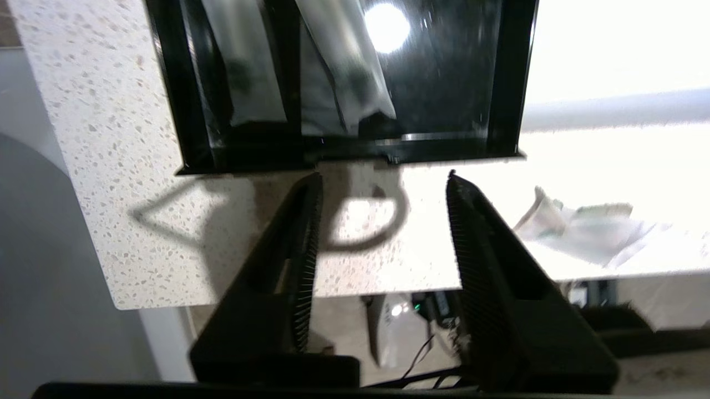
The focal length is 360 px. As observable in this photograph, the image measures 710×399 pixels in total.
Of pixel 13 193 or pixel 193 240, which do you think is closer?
pixel 193 240

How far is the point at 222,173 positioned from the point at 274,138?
0.047m

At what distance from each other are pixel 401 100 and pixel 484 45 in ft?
0.209

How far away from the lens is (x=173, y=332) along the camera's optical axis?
0.612m

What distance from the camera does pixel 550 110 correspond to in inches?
10.34

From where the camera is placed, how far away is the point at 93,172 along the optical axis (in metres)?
0.260

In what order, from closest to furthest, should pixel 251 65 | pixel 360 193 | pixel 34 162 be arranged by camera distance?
pixel 251 65 → pixel 360 193 → pixel 34 162

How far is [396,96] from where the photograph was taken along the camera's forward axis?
0.807 feet

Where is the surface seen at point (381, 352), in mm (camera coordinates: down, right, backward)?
(532, 95, -1260)

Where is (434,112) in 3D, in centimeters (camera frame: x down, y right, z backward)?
(-6.3, 5.6, -25.0)

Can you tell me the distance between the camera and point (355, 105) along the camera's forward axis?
9.28 inches

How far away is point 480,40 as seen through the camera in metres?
0.233

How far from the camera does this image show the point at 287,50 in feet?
0.739

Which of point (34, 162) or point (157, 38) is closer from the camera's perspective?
point (157, 38)

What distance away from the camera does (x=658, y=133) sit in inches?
10.48

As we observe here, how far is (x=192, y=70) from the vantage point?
0.223 metres

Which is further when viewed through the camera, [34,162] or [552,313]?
[34,162]

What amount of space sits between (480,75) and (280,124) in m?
0.139

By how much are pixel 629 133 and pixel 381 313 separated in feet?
3.405

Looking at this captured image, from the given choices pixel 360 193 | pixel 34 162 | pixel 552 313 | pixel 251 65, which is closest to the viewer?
pixel 552 313

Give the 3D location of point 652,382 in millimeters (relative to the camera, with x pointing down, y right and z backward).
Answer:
(167, 275, -326)

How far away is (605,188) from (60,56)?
40.2 cm

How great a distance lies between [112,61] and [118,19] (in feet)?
0.088
